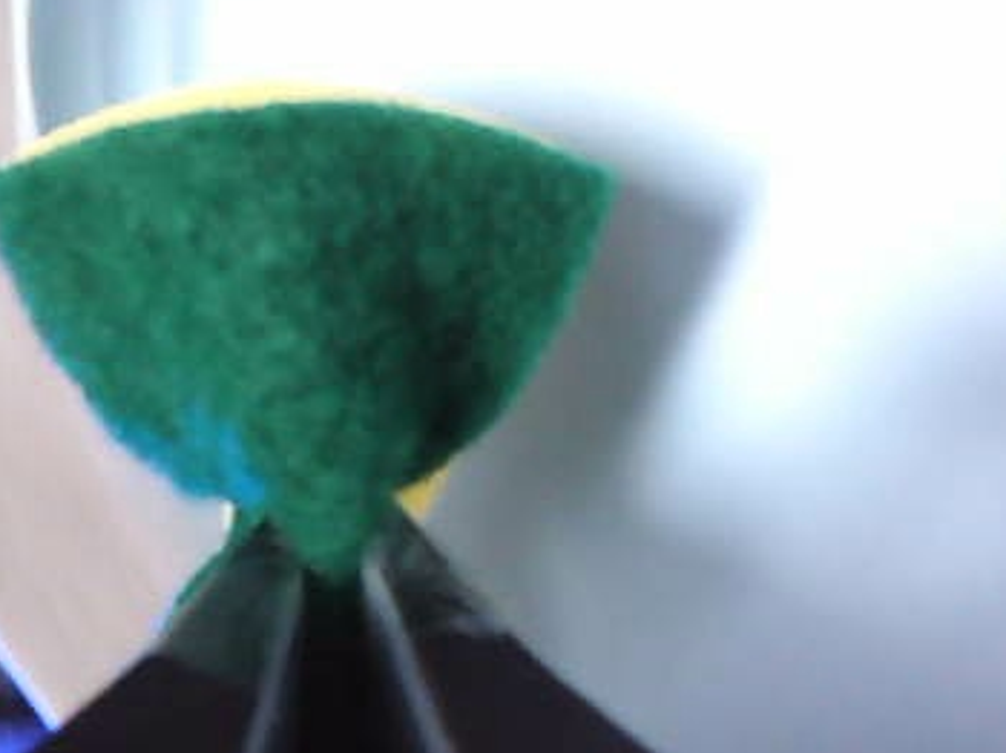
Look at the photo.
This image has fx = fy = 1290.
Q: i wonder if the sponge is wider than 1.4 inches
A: yes
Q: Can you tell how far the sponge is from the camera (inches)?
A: 5.0
